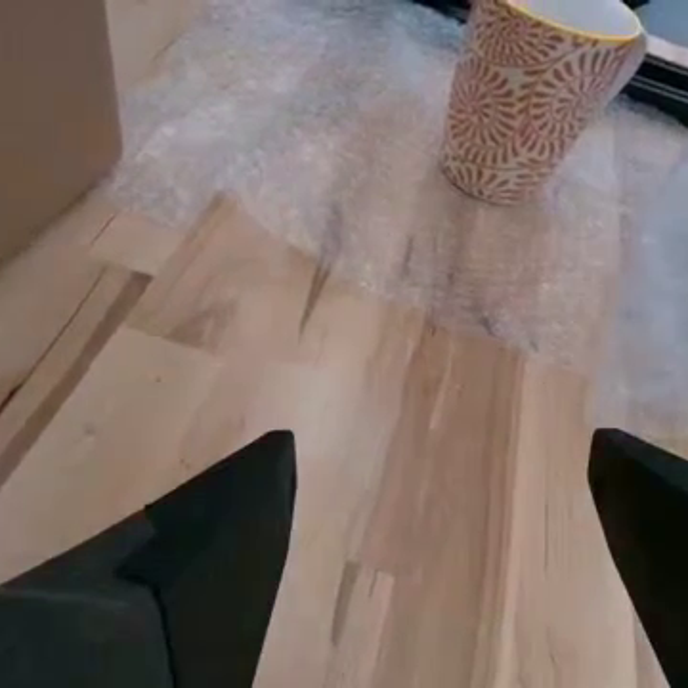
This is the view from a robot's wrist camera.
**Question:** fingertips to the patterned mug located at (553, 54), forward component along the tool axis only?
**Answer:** roughly 23.4 centimetres

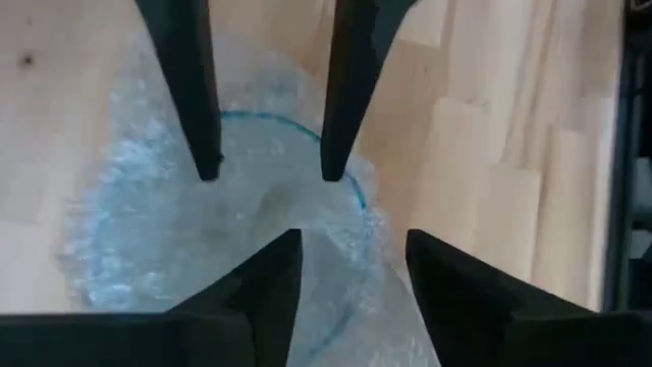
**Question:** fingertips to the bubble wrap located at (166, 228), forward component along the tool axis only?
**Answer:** roughly 8.9 centimetres

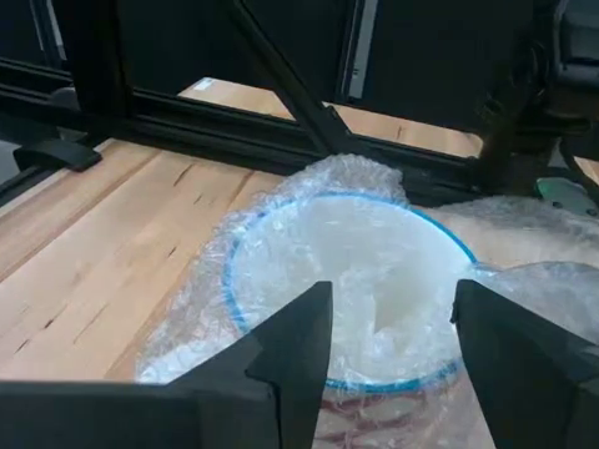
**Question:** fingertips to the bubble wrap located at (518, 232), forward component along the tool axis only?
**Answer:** roughly 21.7 centimetres

